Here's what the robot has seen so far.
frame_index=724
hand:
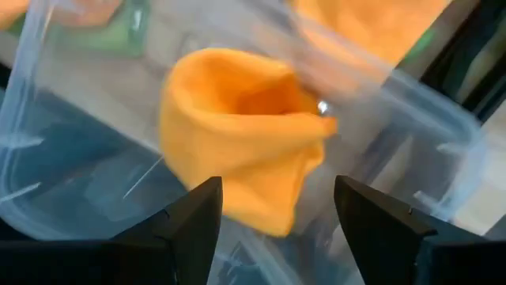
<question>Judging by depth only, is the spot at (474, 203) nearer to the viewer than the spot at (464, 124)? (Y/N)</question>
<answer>N</answer>
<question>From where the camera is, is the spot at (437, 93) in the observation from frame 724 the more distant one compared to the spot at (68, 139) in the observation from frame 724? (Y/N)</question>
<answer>N</answer>
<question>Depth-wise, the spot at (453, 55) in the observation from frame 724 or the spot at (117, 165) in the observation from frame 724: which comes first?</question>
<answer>spot at (453, 55) in the observation from frame 724</answer>
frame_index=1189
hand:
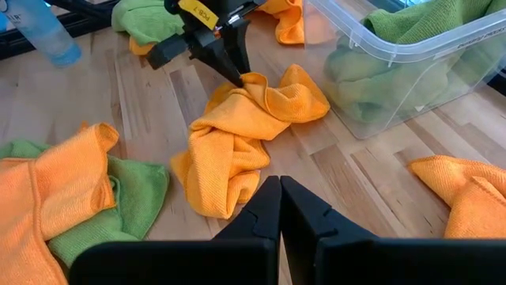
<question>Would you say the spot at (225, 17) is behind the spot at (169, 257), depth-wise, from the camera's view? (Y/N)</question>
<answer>Y</answer>
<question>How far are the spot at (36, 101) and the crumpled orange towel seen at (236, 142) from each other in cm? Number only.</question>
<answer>38.8</answer>
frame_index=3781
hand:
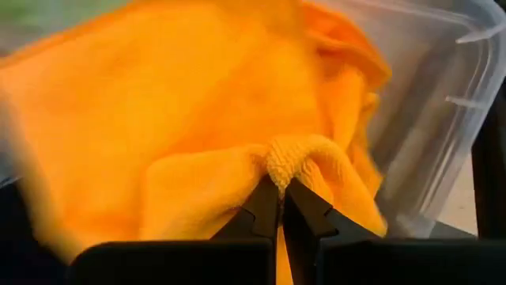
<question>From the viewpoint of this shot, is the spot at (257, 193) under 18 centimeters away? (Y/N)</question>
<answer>Y</answer>
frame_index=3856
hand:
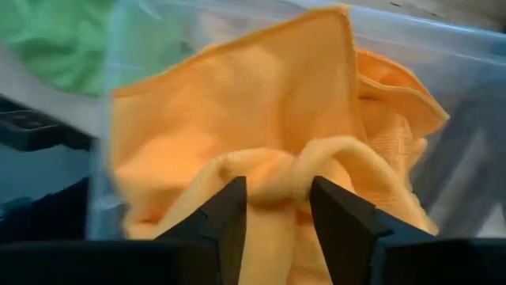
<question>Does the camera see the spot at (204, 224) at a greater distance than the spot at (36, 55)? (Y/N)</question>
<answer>N</answer>
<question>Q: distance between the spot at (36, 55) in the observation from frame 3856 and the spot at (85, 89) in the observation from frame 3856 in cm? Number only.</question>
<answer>5.3</answer>
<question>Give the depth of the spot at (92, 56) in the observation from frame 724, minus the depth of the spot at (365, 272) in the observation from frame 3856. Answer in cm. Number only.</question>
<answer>21.7</answer>
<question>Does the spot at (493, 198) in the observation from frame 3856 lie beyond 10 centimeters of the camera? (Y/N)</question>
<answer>Y</answer>
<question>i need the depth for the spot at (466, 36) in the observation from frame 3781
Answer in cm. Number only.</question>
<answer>24.8</answer>
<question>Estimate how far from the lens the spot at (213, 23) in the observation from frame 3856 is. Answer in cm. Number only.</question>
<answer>27.7</answer>
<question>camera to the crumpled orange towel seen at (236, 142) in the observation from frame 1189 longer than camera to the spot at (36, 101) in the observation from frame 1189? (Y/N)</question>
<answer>N</answer>
